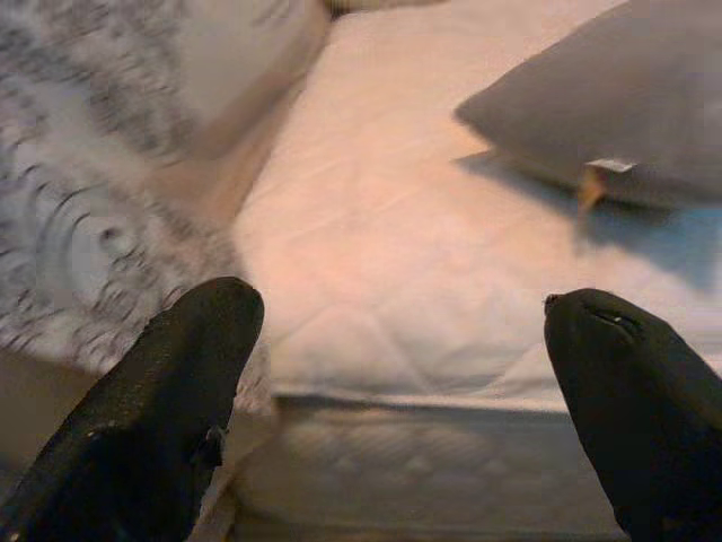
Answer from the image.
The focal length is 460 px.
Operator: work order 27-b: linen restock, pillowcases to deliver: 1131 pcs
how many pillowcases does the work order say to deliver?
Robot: 1131 pcs
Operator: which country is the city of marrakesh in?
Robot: morocco
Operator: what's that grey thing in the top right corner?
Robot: looks like a grey pillow or cushion
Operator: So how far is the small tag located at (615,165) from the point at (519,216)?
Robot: 4.2in.
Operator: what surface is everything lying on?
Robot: a white quilted mattress
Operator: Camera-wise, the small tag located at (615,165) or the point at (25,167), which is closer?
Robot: The point at (25,167).
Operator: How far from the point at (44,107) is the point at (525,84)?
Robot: 15.9in.
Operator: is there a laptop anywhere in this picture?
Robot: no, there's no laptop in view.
